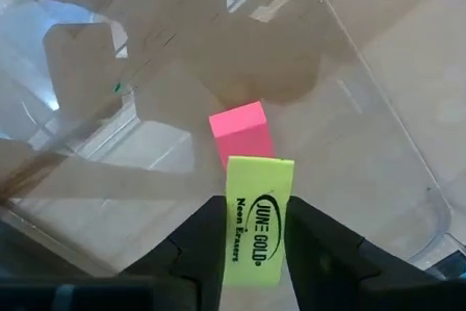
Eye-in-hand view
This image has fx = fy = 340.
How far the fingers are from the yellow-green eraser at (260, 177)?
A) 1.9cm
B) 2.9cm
A
